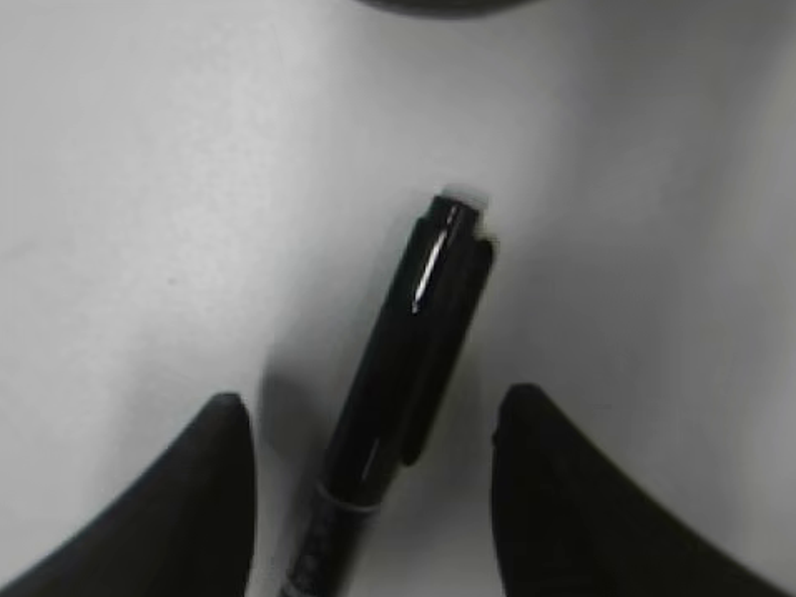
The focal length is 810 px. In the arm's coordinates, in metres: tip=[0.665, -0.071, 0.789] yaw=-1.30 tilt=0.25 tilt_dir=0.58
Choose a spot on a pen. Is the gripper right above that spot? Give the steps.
Pen: pixel (378, 416)
Where the gripper would land: (377, 446)
Gap right in the picture ~ 0.000 m
Gap up in the picture ~ 0.005 m
Picture right, in the arm's axes = (cos(yaw), sin(yaw)) = (cos(-1.30), sin(-1.30)) = (0.267, -0.964)
Picture up, in the arm's axes = (-sin(yaw), cos(yaw)) = (0.964, 0.267)
Move = gap right * picture right + gap up * picture up = 0.000 * (0.267, -0.964) + 0.005 * (0.964, 0.267) = (0.005, 0.001) m
New position = tip + move = (0.665, -0.071) + (0.005, 0.001) = (0.670, -0.070) m
Distance to move = sqrt(0.005**2 + 0.001**2) = 0.005 m
Lined up (within 0.02 m)? 0.005 < 0.02, so yes
